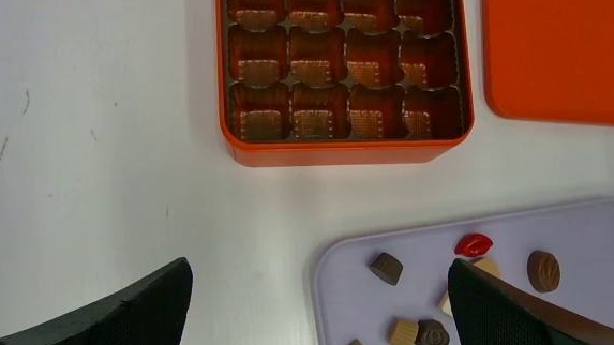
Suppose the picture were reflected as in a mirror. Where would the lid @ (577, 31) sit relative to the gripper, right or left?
left
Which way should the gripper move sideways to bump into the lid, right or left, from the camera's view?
right
